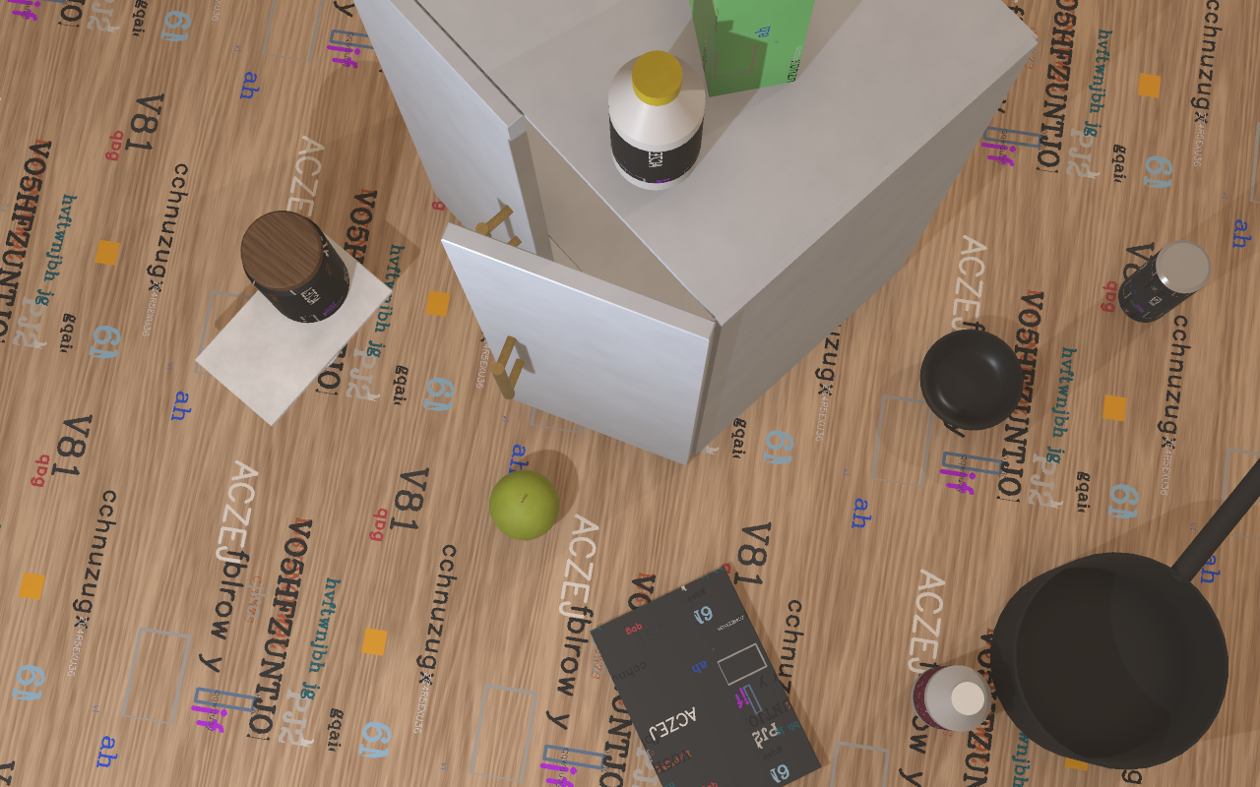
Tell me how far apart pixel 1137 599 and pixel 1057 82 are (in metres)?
0.55

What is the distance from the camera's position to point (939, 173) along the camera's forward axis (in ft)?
4.16

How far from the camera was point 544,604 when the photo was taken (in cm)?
162.1

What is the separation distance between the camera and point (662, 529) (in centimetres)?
163.4

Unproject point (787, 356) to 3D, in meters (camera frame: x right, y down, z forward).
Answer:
(0.151, -0.035, 1.537)

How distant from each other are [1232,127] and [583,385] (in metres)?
0.79

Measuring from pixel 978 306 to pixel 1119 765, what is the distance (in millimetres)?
483

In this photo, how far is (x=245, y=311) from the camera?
5.266ft

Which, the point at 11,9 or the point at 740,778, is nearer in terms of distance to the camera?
the point at 740,778

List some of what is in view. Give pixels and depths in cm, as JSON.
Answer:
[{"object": "can", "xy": [1165, 281], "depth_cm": 154.1}, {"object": "pot", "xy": [1118, 651], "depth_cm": 160.3}]

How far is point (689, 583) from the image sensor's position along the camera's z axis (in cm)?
160.9

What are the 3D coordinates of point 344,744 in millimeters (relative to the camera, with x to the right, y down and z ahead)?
(-284, 349, 1598)

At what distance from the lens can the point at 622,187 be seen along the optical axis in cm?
107.5

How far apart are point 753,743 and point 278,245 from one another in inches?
26.10

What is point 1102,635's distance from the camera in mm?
1606

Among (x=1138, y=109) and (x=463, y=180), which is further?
(x=1138, y=109)

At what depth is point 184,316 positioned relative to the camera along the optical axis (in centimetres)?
167.9

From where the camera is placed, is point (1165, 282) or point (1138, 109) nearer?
point (1165, 282)
